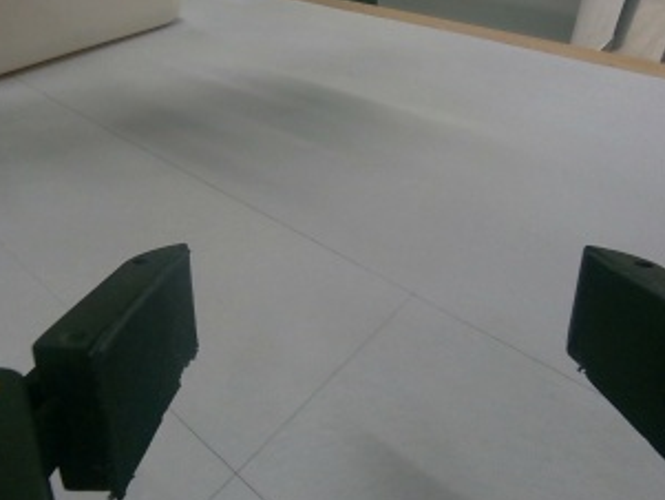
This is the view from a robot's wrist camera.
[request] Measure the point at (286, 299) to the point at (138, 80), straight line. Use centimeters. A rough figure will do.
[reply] 26 cm
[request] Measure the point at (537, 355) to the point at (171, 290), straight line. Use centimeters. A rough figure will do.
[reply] 13 cm
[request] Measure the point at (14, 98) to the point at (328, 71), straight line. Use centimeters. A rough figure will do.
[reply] 22 cm
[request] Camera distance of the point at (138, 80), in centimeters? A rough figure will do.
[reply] 36 cm
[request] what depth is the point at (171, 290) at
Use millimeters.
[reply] 87 mm
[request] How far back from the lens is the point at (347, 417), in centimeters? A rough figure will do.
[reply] 15 cm
